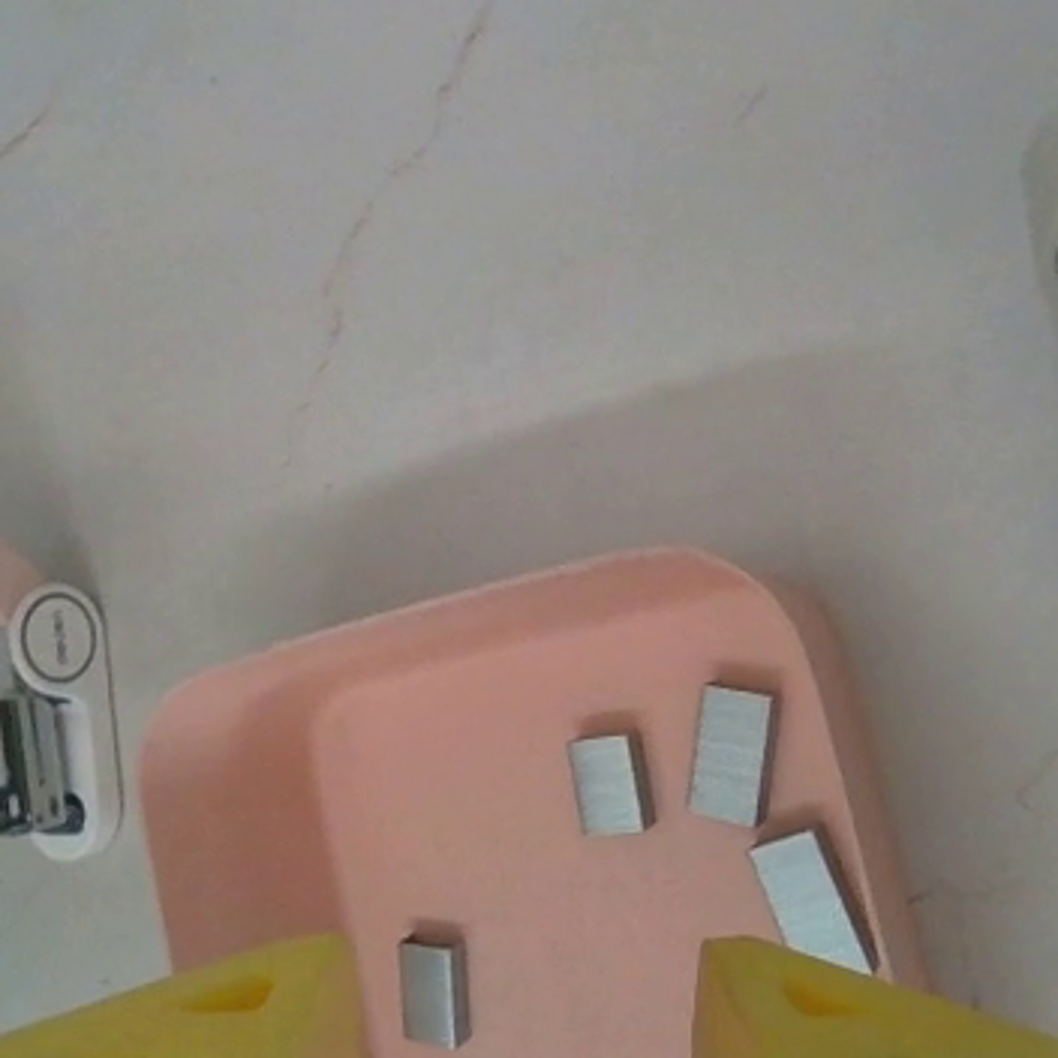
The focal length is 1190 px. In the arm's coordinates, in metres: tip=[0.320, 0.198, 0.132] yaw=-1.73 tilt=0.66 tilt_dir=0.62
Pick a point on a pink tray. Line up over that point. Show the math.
Pink tray: pixel (359, 779)
Going straight down, the gripper lands at: (842, 783)
Error right in the picture ~ -0.103 m
Error up in the picture ~ -0.013 m
Picture right, in the arm's axes = (cos(yaw), sin(yaw)) = (cos(-1.73), sin(-1.73)) = (-0.159, -0.987)
Picture up, in the arm's axes = (-sin(yaw), cos(yaw)) = (0.987, -0.159)
Move = error right * picture right + error up * picture up = -0.103 * (-0.159, -0.987) + (-0.013) * (0.987, -0.159) = (0.004, 0.104) m
Target = tip + move = (0.320, 0.198) + (0.004, 0.104) = (0.324, 0.302) m
Length of the move = sqrt(0.004**2 + 0.104**2) = 0.104 m
Already lined up (within 0.02 m)? 0.104 >= 0.02, so no
